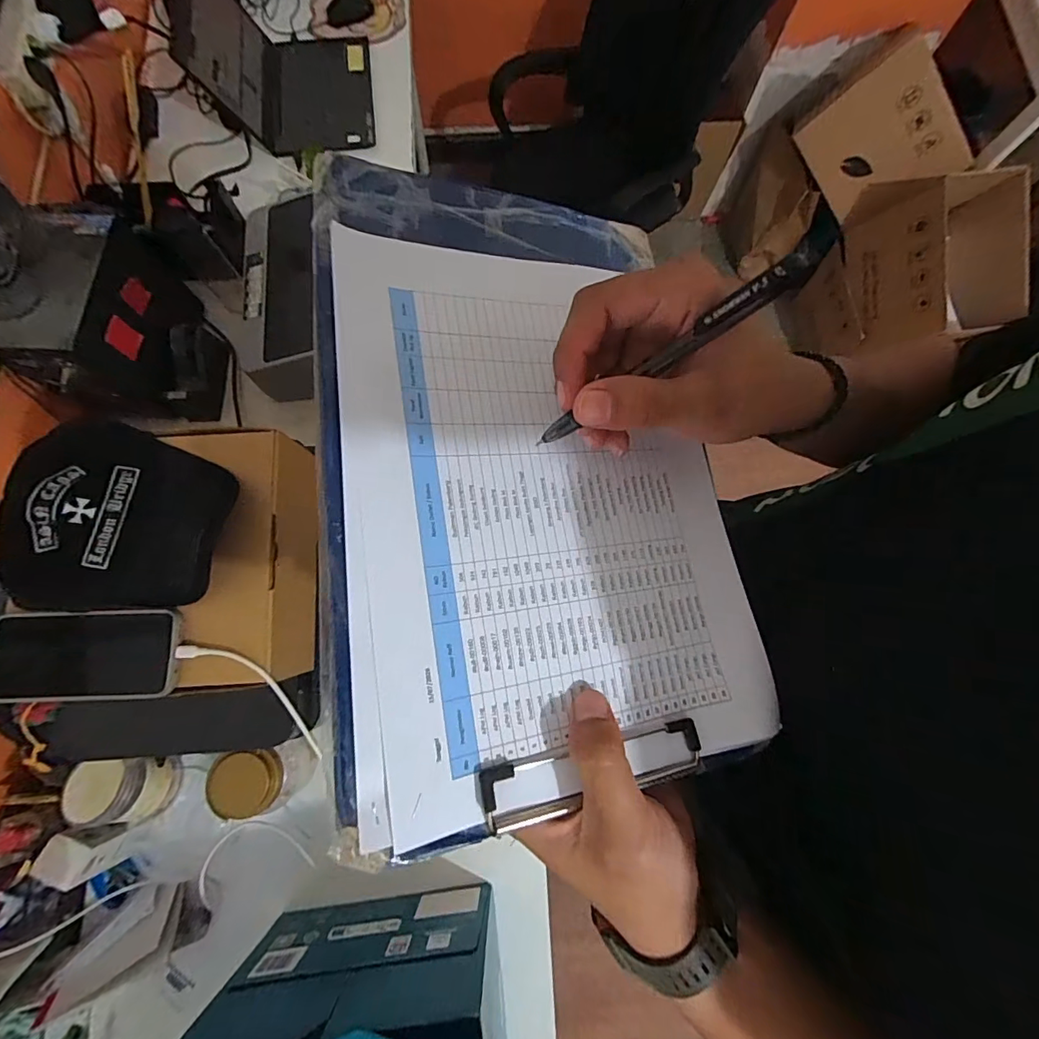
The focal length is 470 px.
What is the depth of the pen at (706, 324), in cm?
21.2
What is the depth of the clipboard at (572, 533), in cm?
25.8
